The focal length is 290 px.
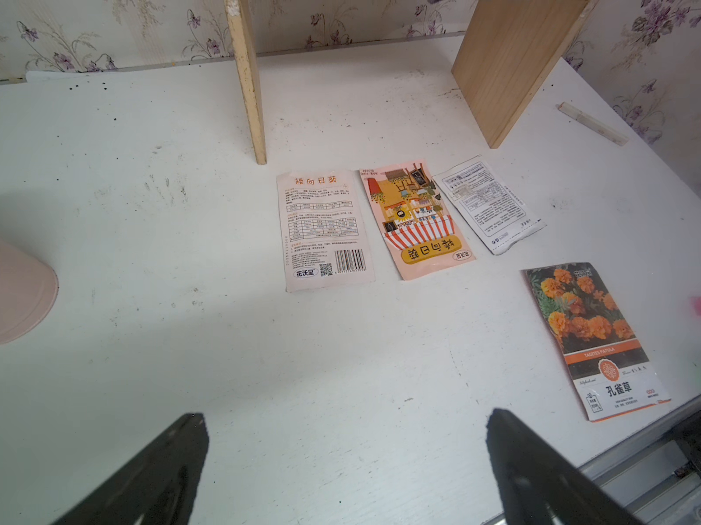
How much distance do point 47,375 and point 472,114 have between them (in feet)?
2.222

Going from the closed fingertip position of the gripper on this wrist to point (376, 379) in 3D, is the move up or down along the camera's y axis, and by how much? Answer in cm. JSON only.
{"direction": "down", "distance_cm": 7.1}

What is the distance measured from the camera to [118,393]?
0.292 m

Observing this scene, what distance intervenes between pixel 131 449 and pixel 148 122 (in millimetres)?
409

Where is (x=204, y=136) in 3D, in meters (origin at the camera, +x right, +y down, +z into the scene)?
(-0.219, -0.178, 0.440)

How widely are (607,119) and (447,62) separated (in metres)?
0.325

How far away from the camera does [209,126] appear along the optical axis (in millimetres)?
450

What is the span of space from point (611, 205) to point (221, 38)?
0.717 m

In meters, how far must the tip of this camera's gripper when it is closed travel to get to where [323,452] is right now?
0.234

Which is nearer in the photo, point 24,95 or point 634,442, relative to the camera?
point 634,442

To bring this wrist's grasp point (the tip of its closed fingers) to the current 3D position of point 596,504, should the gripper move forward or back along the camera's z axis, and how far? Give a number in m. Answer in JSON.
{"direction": "back", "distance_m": 0.035}

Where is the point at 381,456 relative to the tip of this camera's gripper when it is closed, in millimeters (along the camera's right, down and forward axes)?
(31, 132, 200)

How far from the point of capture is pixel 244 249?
37.2 centimetres

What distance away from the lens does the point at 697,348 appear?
38.8 centimetres

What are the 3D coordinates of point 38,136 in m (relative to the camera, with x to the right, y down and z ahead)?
(-0.438, -0.166, 0.407)

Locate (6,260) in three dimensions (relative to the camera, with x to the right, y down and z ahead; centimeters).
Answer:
(-32.2, -0.2, 27.2)

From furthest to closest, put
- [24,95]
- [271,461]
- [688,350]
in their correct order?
1. [24,95]
2. [688,350]
3. [271,461]

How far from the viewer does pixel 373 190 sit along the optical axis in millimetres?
430

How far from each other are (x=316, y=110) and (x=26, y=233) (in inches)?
16.30

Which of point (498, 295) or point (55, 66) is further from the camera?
point (55, 66)

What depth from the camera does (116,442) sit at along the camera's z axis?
0.276m

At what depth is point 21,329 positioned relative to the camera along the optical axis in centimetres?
29.4

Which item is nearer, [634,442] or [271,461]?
[271,461]

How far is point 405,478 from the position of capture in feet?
0.955

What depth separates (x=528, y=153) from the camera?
50.8 cm

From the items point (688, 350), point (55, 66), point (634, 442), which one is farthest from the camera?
point (55, 66)

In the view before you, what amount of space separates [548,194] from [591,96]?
1.002ft
